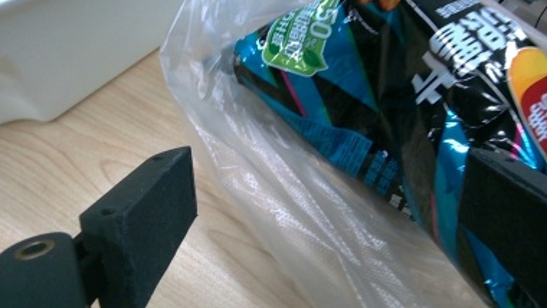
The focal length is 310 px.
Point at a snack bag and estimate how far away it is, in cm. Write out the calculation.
Location: (399, 72)
Opposite edges: (376, 190), (519, 27)
Size in pixels = √((519 − 376)² + (190 − 27)²) = 217 px
Physical size ≈ 11.1 cm
Distance from the camera = focal length × physical size / size in pixels = 310 × 11.1 / 217 = 15.9 cm
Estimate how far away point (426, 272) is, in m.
0.182
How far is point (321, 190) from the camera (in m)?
0.191
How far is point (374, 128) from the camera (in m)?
0.184
